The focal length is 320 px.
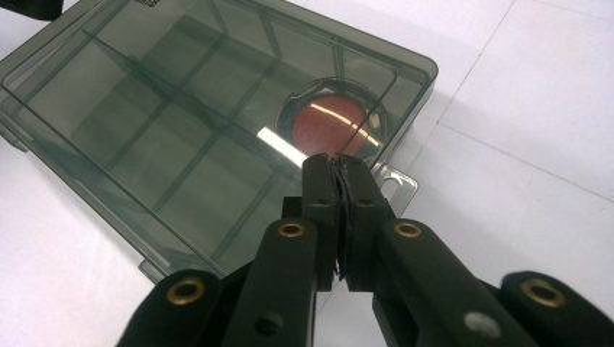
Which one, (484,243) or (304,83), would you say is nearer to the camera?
(484,243)

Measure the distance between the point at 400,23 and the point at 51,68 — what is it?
0.215 metres

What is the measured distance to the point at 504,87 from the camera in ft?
0.568

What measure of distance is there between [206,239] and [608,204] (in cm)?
19.7

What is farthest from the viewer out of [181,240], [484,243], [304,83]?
[304,83]

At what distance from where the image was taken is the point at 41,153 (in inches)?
6.68

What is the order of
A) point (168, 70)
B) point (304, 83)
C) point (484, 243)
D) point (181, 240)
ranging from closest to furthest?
point (484, 243)
point (181, 240)
point (304, 83)
point (168, 70)

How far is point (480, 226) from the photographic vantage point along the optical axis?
15.1 centimetres

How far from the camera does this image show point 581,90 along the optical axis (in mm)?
165

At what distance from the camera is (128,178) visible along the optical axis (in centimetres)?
19.3

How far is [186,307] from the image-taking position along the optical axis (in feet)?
0.175

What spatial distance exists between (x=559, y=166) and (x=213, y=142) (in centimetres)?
18.5

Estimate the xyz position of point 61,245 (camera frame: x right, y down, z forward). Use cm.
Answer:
(-14.5, 4.3, 18.5)

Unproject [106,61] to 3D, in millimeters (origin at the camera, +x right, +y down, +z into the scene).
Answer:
(-134, -75, 210)

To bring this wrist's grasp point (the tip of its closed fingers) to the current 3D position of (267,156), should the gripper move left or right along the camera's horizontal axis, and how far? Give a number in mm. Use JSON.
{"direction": "left", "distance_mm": 31}

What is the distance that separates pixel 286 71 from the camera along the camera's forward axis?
0.199m

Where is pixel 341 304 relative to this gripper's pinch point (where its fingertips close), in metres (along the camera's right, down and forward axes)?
(0.008, 0.056, 0.036)

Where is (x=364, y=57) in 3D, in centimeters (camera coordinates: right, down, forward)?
(2.8, -5.7, 15.4)

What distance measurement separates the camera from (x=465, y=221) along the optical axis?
152 mm

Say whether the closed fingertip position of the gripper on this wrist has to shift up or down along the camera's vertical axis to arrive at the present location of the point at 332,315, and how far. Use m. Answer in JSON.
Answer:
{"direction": "down", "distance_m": 0.061}

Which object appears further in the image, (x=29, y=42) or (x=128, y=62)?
(x=128, y=62)

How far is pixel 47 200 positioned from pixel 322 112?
0.183 meters

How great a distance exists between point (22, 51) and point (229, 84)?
0.363ft

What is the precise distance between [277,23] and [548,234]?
172 millimetres

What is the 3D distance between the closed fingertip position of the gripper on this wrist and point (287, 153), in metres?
0.071

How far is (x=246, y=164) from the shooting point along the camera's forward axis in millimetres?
182

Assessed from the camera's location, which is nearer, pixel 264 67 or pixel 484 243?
pixel 484 243
